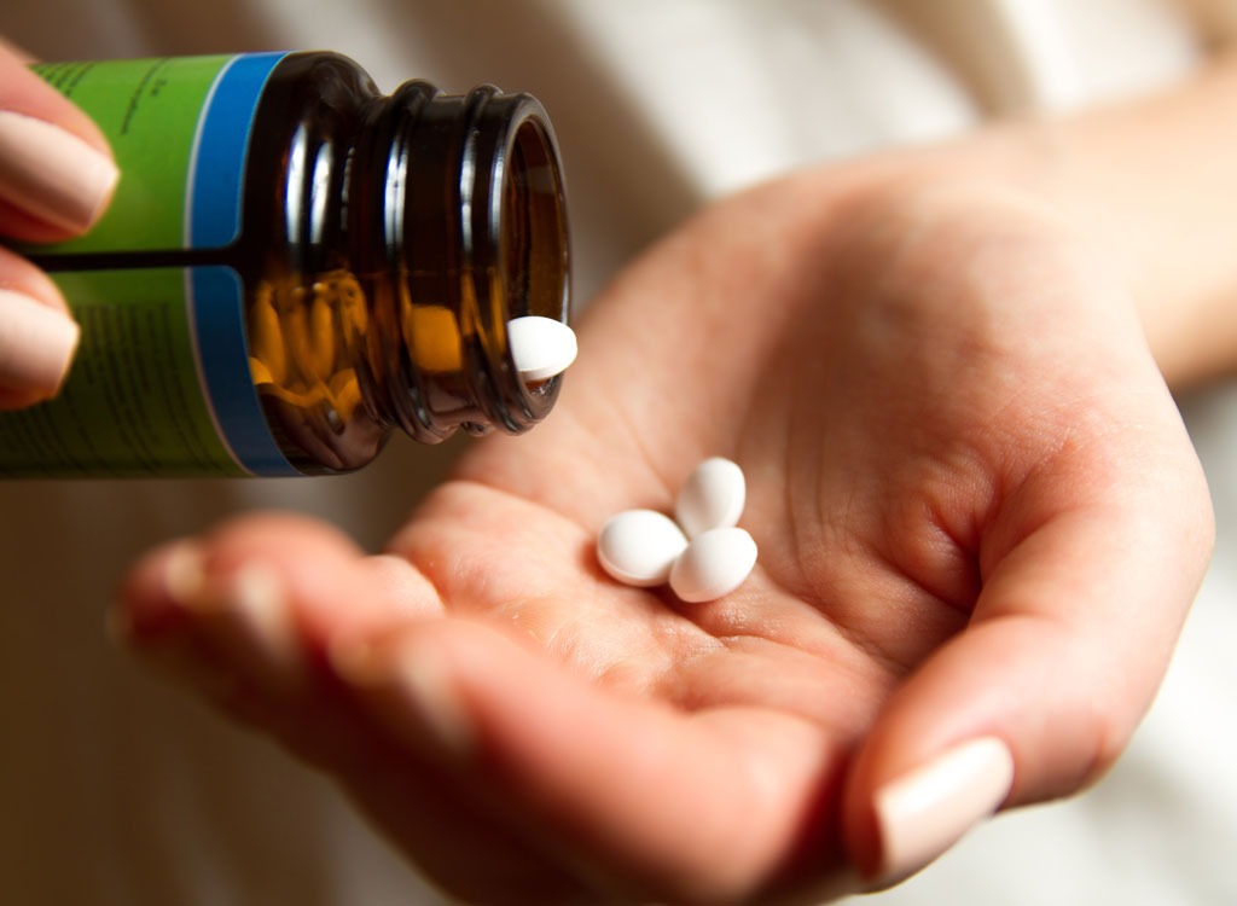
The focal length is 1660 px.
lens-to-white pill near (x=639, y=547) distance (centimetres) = 19.2
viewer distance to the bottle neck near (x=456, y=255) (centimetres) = 16.2
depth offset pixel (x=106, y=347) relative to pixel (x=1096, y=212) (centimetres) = -7.5
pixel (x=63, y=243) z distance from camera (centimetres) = 16.0
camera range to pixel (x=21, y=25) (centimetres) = 25.0
